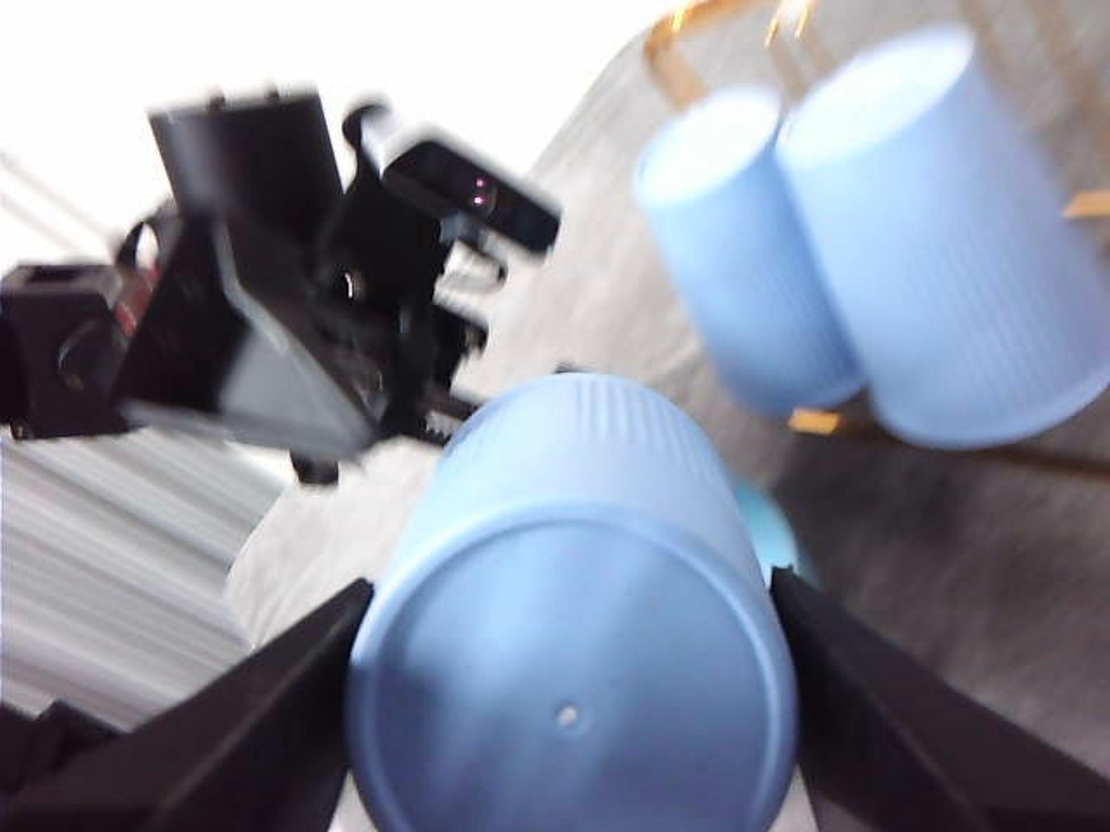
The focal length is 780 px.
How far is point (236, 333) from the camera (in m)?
0.212
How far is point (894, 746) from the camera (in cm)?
8.0
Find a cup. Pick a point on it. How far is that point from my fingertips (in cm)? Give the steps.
Where the fingertips would meet: at (575, 601), depth ≈ 12.3 cm
Cup: at (968, 293), depth ≈ 22.1 cm
Forward = object depth - fingertip depth = 22.1 - 12.3 = 9.8 cm
Right of the fingertips ≈ 11.1 cm
Down from the fingertips ≈ -6.3 cm
Total distance = √(forward² + right² + down²) = √(9.8² + 11.1² + (-6.3)²) = 16.1 cm
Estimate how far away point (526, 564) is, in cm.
9.0
